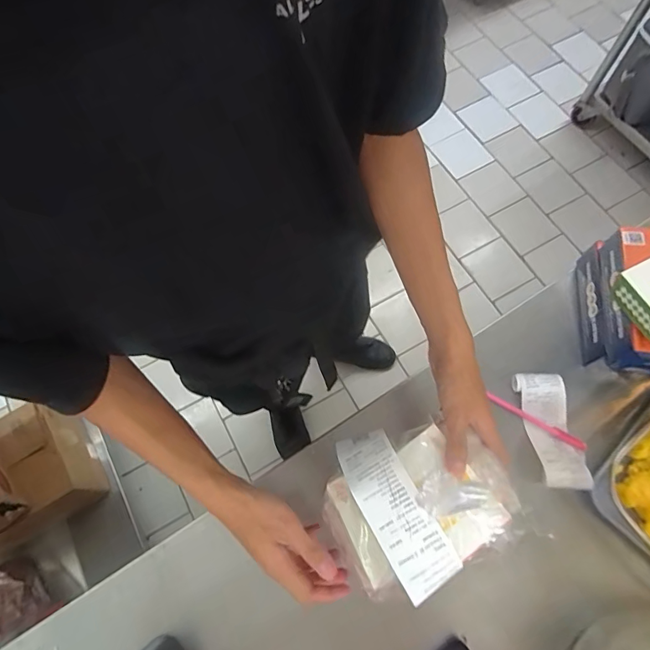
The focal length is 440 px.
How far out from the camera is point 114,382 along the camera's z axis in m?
0.419

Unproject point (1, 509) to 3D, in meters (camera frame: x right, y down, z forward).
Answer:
(-0.648, 0.370, 0.879)

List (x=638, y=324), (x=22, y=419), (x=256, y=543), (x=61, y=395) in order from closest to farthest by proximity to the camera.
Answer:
1. (x=61, y=395)
2. (x=256, y=543)
3. (x=638, y=324)
4. (x=22, y=419)

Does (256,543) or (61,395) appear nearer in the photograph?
(61,395)

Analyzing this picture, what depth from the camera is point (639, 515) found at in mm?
536

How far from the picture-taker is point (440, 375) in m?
0.463

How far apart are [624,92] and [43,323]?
5.881ft

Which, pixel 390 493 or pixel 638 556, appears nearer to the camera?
pixel 390 493

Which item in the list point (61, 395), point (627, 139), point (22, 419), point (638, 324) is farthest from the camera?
point (627, 139)

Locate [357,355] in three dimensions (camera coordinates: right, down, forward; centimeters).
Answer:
(10.7, 10.0, 143.0)

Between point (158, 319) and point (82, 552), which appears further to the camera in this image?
point (82, 552)

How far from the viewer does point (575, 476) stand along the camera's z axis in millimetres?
545

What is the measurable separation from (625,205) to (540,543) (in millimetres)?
1419

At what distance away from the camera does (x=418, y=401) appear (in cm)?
71.7

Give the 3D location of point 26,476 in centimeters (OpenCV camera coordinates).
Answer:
(-68.3, 34.8, 100.5)

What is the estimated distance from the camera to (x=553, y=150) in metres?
1.654

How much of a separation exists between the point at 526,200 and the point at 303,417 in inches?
44.68

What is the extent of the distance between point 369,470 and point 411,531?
0.214 feet

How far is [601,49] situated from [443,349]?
1.939m

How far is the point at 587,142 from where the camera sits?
64.22 inches

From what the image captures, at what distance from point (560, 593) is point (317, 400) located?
0.877 metres

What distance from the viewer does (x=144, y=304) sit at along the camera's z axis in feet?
1.251

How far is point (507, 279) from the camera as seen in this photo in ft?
5.107
